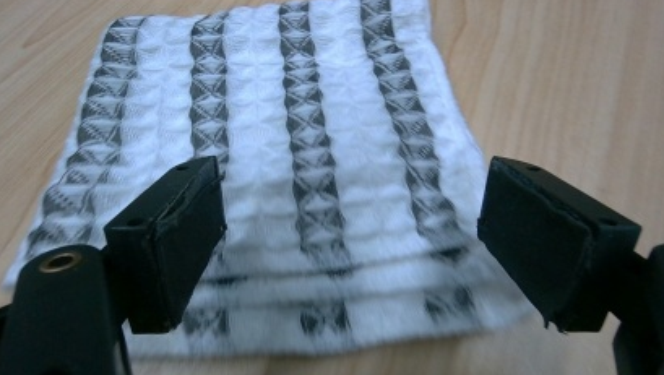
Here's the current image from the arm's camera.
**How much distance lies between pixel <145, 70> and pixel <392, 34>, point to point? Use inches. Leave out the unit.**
4.5

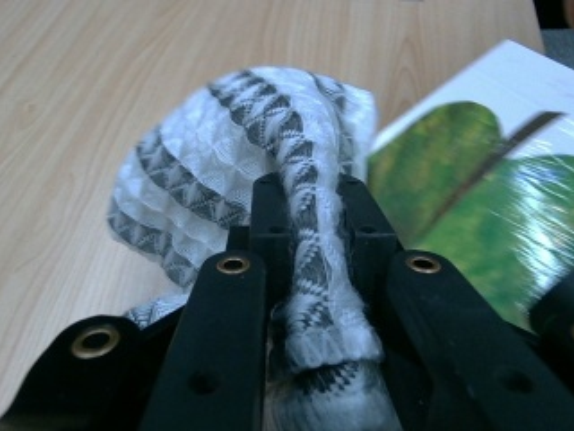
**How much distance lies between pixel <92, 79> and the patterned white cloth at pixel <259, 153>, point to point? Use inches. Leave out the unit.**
11.1

